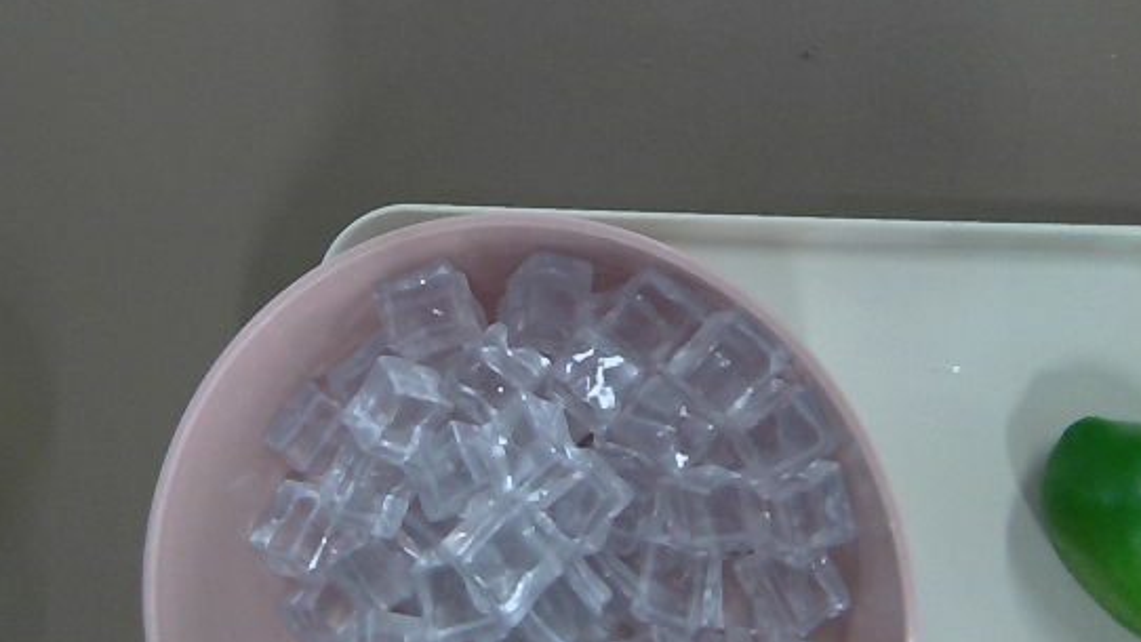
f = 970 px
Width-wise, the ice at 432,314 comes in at 0.028 m.
